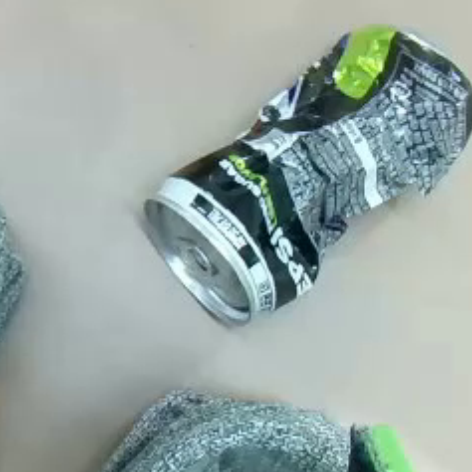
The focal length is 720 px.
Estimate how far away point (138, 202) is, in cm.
27.0
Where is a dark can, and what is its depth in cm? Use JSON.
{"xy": [375, 122], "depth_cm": 24.7}
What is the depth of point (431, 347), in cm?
27.8
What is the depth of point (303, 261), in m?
0.233
